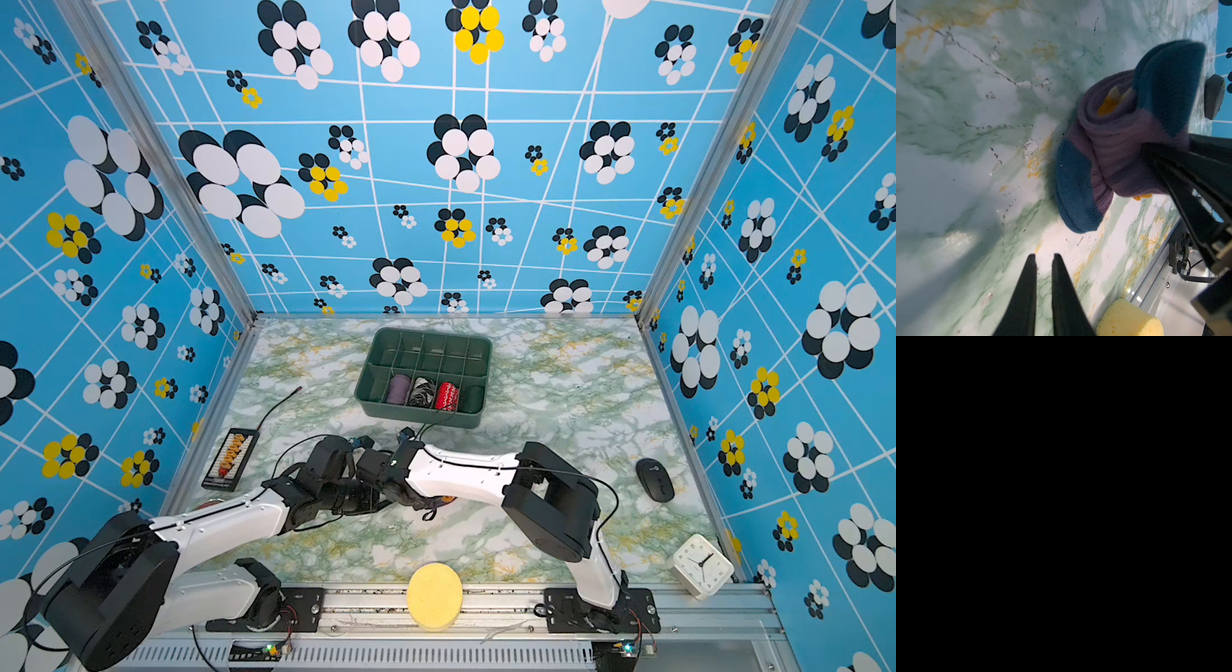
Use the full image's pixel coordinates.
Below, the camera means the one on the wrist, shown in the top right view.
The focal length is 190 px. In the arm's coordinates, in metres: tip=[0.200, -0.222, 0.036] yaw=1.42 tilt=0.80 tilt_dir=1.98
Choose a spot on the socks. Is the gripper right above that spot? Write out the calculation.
Socks: at (1112, 139)
Where the gripper would land: (1011, 242)
Offset right in the picture ≈ 0.056 m
Offset up in the picture ≈ 0.058 m
Picture right, in the arm's axes = (cos(yaw), sin(yaw)) = (cos(1.42), sin(1.42)) = (0.150, 0.989)
Picture up, in the arm's axes = (-sin(yaw), cos(yaw)) = (-0.989, 0.150)
Move = offset right × picture right + offset up × picture up = 0.056 × (0.150, 0.989) + 0.058 × (-0.989, 0.150) = (-0.049, 0.064) m
Target = tip + move = (0.200, -0.222) + (-0.049, 0.064) = (0.151, -0.158) m
Length of the move = √((-0.049)² + 0.064²) = 0.081 m
Lined up (within 0.02 m)? 0.081 ≥ 0.02, so no
